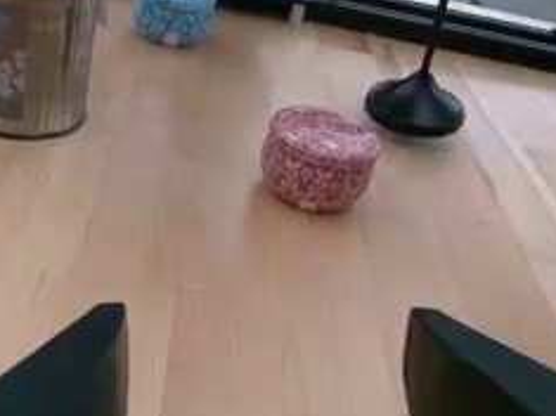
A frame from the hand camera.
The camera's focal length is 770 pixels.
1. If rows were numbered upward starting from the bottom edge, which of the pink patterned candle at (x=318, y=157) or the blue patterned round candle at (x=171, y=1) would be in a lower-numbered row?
The pink patterned candle
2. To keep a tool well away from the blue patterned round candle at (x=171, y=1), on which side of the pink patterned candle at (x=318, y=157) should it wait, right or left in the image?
Right
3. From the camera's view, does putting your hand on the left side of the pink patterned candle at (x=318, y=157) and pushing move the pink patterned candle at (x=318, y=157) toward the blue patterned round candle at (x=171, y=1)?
No
